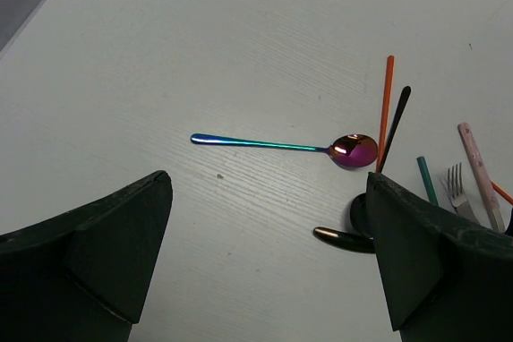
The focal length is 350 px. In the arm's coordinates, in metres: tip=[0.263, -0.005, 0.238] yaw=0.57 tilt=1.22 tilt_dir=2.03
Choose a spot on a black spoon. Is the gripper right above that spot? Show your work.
Black spoon: pixel (400, 112)
Spot straight below the gripper: (213, 223)
Error right in the picture ~ 0.226 m
Error up in the picture ~ 0.145 m
Picture right, in the arm's axes = (cos(yaw), sin(yaw)) = (cos(0.57), sin(0.57)) = (0.842, 0.540)
Picture up, in the arm's axes = (-sin(yaw), cos(yaw)) = (-0.540, 0.842)
Move = error right * picture right + error up * picture up = 0.226 * (0.842, 0.540) + 0.145 * (-0.540, 0.842) = (0.112, 0.244) m
Goal = tip + move = (0.263, -0.005) + (0.112, 0.244) = (0.375, 0.239) m
Length of the move = sqrt(0.112**2 + 0.244**2) = 0.268 m
Lined up (within 0.02 m)? 0.268 >= 0.02, so no
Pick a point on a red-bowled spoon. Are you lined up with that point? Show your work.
Red-bowled spoon: pixel (351, 150)
Spot straight below the gripper: (213, 223)
Error right in the picture ~ 0.145 m
Error up in the picture ~ 0.082 m
Picture right, in the arm's axes = (cos(yaw), sin(yaw)) = (cos(0.57), sin(0.57)) = (0.842, 0.540)
Picture up, in the arm's axes = (-sin(yaw), cos(yaw)) = (-0.540, 0.842)
Move = error right * picture right + error up * picture up = 0.145 * (0.842, 0.540) + 0.082 * (-0.540, 0.842) = (0.078, 0.147) m
Goal = tip + move = (0.263, -0.005) + (0.078, 0.147) = (0.341, 0.142) m
Length of the move = sqrt(0.078**2 + 0.147**2) = 0.166 m
Lined up (within 0.02 m)? 0.166 >= 0.02, so no
